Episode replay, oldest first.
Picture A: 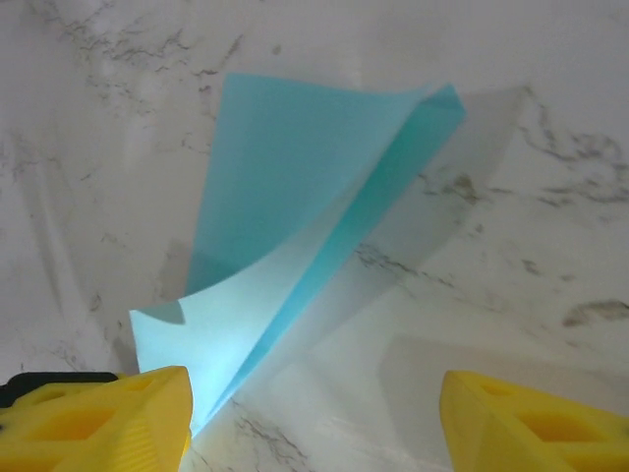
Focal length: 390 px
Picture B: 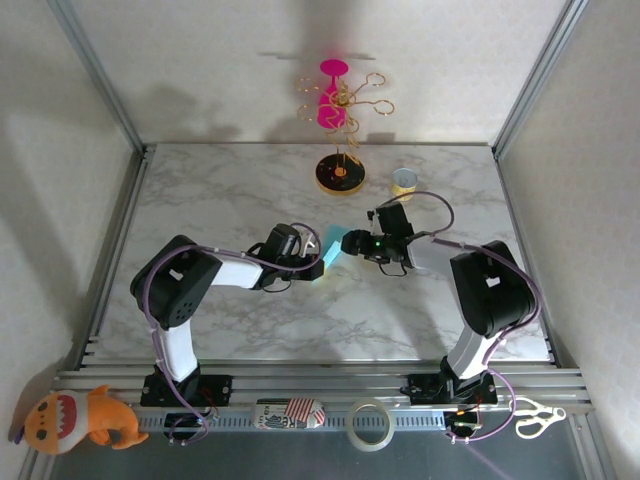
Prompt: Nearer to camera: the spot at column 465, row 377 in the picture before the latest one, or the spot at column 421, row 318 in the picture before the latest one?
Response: the spot at column 465, row 377 in the picture before the latest one

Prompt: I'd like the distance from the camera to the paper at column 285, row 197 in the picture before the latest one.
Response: 137 mm

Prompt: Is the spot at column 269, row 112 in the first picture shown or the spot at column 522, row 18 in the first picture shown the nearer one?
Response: the spot at column 522, row 18 in the first picture shown

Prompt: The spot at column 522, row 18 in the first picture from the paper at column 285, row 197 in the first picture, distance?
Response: 85 mm

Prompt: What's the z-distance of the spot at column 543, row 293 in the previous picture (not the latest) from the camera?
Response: 93 mm

